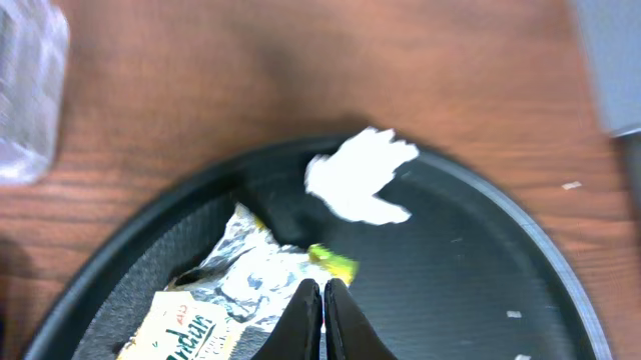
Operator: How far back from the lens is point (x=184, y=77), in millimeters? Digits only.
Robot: 216
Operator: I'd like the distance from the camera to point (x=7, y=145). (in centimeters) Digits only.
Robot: 16
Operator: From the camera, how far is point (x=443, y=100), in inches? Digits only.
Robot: 10
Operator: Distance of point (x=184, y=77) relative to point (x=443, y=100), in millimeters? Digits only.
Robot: 193
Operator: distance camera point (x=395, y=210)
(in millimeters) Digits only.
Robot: 194
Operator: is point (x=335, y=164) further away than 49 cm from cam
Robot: nope
